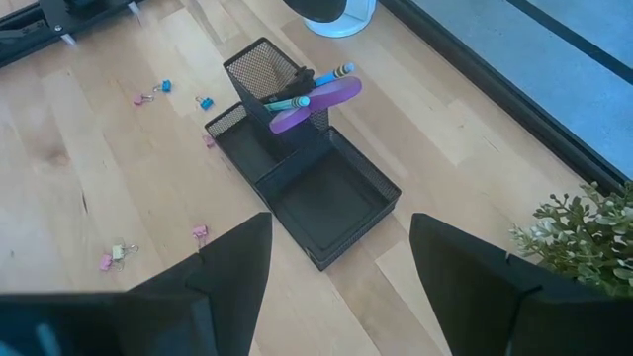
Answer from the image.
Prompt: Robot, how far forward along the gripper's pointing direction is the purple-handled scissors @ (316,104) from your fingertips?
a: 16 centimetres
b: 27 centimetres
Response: a: 16 centimetres

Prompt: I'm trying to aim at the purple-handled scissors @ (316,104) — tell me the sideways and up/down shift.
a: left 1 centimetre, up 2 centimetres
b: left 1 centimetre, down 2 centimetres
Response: a: left 1 centimetre, up 2 centimetres

